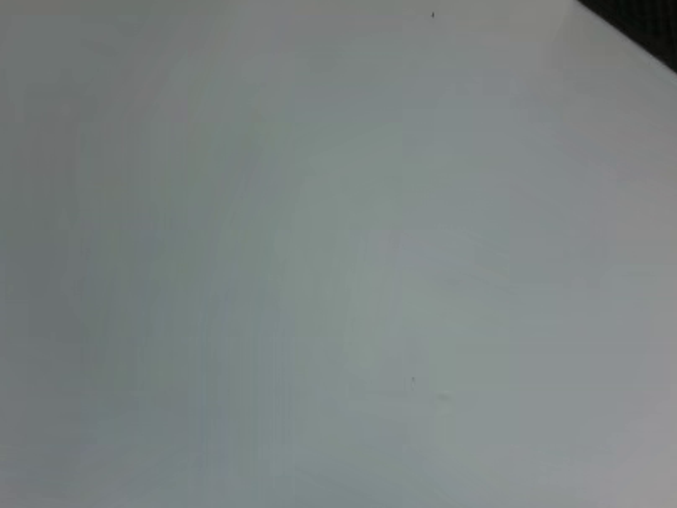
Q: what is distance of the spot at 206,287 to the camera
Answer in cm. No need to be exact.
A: About 20 cm from the camera.
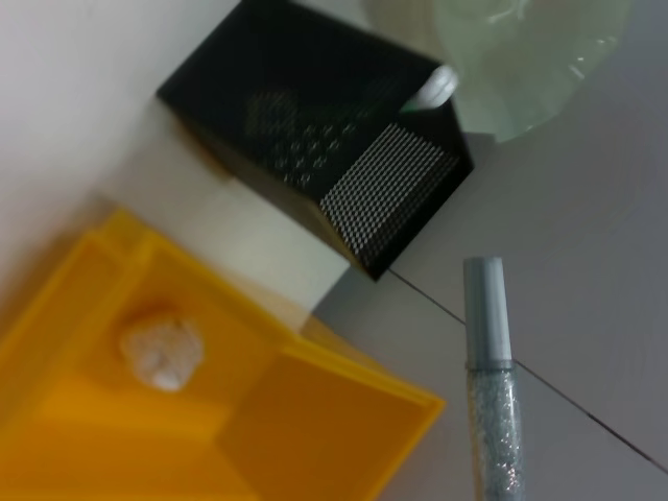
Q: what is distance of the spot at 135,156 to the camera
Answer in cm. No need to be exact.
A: About 29 cm from the camera.
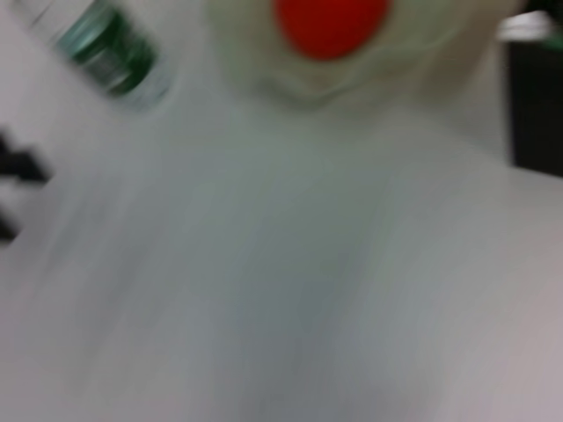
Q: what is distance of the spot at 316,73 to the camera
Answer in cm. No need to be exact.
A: About 40 cm from the camera.
